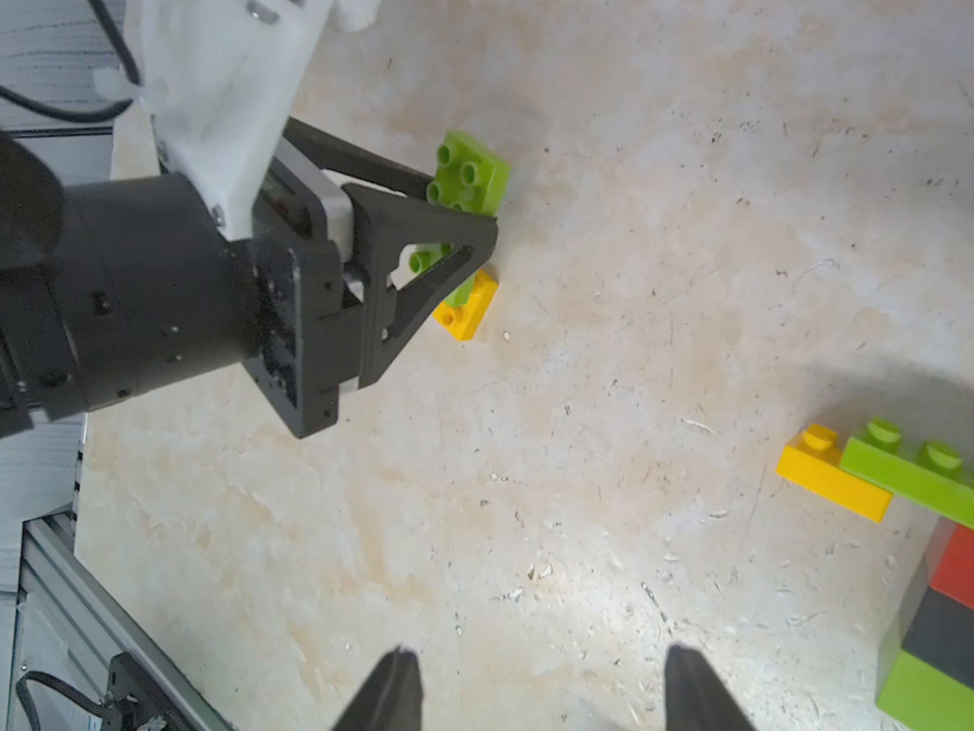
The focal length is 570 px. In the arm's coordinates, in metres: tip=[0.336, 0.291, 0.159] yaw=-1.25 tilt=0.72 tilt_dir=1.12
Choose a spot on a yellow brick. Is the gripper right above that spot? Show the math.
Yellow brick: pixel (810, 459)
Going straight down, the gripper lands at: (754, 485)
Offset right in the picture ≈ 0.023 m
Offset up in the picture ≈ 0.016 m
Picture right, in the arm's axes = (cos(yaw), sin(yaw)) = (cos(-1.25), sin(-1.25)) = (0.315, -0.949)
Picture up, in the arm's axes = (-sin(yaw), cos(yaw)) = (0.949, 0.315)
Move = offset right · picture right + offset up · picture up = 0.023 · (0.315, -0.949) + 0.016 · (0.949, 0.315) = (0.022, -0.017) m
New position = tip + move = (0.336, 0.291) + (0.022, -0.017) = (0.358, 0.274) m
Distance to move = √(0.022² + (-0.017)²) = 0.028 m
Lined up (within 0.02 m)? 0.028 ≥ 0.02, so no
